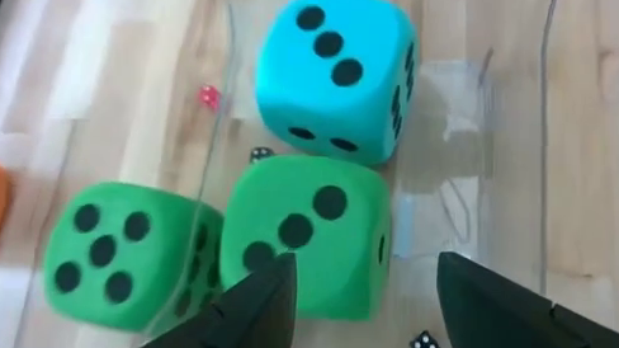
If I'm looking through this camera, how far away is point column 250, row 254? Give it in cm. Roughly is fine.
Answer: 20 centimetres
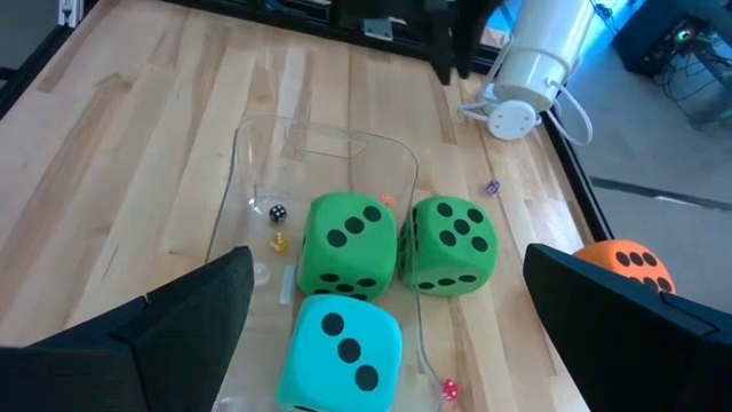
If I'm looking through this camera, how far away is point column 693, row 112? Give it in cm. Roughly is fine.
Answer: 290 centimetres
